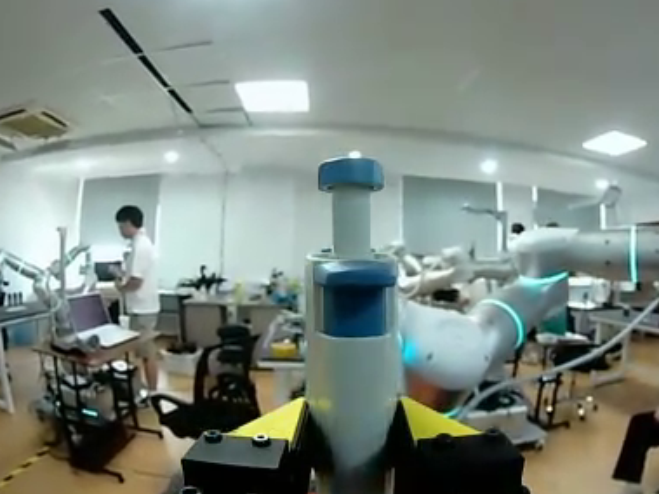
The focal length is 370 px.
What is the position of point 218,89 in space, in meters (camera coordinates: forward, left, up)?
(2.834, 0.951, 1.335)

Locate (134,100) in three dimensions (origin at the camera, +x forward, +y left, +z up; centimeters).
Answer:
(283.7, 177.9, 134.5)

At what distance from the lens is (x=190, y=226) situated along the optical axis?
5.221 m

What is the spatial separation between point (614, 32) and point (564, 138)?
216.6 cm

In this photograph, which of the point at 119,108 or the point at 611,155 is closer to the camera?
the point at 119,108

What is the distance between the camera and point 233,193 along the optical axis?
17.251 ft

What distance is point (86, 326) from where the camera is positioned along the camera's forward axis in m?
1.798

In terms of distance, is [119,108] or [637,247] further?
[119,108]

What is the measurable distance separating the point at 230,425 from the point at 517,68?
9.782ft

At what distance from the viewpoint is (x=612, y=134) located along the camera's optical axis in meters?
2.952

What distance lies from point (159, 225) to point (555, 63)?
5337 mm

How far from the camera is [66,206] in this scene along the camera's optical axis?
16.536ft

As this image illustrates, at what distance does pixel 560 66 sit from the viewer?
6.814ft

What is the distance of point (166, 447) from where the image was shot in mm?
1958

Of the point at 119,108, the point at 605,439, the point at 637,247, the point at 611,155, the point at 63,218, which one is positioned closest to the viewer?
the point at 637,247

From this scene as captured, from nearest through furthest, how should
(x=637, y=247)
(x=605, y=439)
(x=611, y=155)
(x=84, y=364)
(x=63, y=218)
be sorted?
(x=637, y=247) → (x=84, y=364) → (x=605, y=439) → (x=611, y=155) → (x=63, y=218)

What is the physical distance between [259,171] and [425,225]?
2.558 meters

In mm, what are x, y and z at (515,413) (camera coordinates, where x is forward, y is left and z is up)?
(1898, -1136, -1017)

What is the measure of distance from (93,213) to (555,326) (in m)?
6.341

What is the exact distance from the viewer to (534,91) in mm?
2542

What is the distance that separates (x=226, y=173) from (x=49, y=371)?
3.719m

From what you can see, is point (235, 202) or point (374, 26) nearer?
point (374, 26)

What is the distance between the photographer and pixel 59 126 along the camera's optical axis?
9.872 feet
